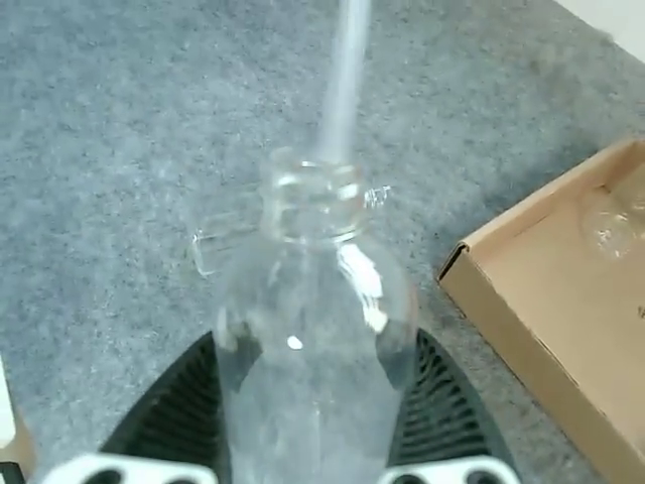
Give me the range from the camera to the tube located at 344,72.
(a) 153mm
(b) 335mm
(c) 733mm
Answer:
b
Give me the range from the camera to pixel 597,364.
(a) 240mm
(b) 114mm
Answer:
a
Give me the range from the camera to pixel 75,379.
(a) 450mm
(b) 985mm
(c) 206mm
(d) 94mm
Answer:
c
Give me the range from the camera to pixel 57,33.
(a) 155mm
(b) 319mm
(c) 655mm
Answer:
b
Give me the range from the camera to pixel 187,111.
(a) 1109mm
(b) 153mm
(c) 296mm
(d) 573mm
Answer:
c
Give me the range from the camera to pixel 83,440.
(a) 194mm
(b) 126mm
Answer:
a
